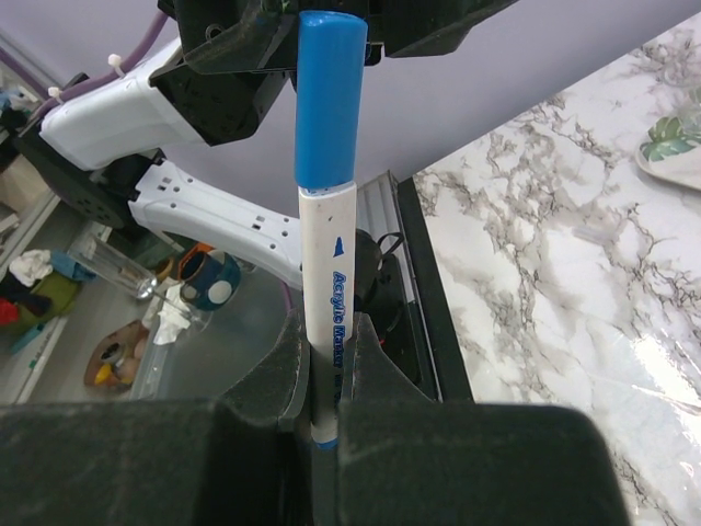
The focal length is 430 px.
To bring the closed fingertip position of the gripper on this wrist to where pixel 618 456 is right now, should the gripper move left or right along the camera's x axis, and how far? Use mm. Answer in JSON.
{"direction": "right", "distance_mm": 210}

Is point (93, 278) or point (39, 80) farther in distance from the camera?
point (93, 278)

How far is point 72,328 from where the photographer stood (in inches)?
83.15

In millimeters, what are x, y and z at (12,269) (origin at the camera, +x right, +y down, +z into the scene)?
(-1426, 15, 1777)

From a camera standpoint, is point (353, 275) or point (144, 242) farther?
point (144, 242)

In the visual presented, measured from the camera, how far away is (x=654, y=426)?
325 mm

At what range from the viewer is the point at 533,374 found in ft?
1.31

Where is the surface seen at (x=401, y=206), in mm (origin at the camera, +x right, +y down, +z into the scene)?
(74, -91, 666)

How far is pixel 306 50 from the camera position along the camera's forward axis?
0.234 feet

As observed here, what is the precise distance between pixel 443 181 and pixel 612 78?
0.25m

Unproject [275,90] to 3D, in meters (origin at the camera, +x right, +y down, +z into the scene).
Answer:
(-0.050, -0.113, 0.277)

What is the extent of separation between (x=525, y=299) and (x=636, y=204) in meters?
0.15

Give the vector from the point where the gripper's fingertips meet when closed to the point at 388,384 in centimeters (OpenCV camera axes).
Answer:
(1.3, 0.3, -6.5)

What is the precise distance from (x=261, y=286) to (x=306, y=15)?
27.73 inches

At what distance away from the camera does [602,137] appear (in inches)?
20.22

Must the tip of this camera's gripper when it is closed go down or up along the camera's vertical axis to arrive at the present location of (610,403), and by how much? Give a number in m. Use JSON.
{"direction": "down", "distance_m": 0.094}

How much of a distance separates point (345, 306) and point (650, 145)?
49.9 centimetres

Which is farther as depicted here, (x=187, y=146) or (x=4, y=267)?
(x=4, y=267)

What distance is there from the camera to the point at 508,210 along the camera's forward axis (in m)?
0.53

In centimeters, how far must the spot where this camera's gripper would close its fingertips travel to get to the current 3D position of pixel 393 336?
37.6

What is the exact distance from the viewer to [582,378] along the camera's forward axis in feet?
1.23

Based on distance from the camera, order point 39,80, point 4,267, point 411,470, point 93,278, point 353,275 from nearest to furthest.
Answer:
point 411,470
point 353,275
point 39,80
point 4,267
point 93,278

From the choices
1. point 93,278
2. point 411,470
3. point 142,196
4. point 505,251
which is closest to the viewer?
point 411,470

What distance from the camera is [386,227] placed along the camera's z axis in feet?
2.15

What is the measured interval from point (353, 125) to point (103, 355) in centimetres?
269.1

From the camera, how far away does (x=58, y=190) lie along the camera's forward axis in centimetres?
41.6

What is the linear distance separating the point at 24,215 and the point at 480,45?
225.7 centimetres
